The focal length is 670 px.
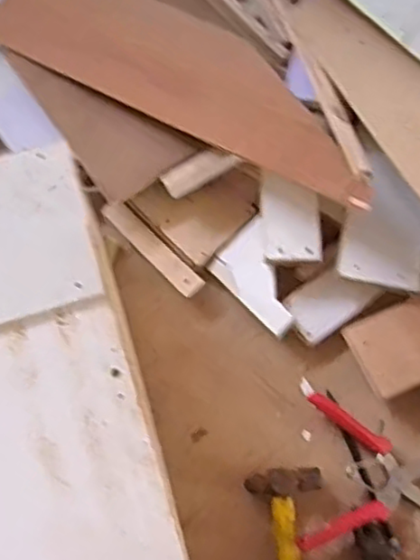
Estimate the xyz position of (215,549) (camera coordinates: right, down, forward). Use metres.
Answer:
(0.006, 0.276, 0.670)

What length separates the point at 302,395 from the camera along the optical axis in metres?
0.72

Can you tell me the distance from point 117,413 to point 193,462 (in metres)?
0.28

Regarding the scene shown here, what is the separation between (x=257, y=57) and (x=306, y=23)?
63 mm

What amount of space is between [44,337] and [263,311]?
1.129 ft

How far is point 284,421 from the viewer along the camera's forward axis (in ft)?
2.35

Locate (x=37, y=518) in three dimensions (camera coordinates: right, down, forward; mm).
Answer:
(-109, 152, 408)

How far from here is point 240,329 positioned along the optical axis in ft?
2.42

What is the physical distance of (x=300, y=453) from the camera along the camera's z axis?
27.90 inches

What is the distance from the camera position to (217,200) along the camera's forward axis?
2.469 ft

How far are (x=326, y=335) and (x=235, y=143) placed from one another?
0.752 feet

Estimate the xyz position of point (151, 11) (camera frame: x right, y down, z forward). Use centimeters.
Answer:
(-7.0, -31.5, 79.4)

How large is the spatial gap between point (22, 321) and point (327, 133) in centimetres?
40.7

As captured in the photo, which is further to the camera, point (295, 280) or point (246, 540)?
point (295, 280)

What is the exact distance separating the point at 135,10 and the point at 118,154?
7.26 inches

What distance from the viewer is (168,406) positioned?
27.60 inches

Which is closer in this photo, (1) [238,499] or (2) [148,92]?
(1) [238,499]

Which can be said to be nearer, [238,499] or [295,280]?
[238,499]

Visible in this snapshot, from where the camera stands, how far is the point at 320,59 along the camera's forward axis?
2.406ft

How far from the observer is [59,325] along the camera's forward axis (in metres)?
0.42

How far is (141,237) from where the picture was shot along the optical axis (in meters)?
0.74
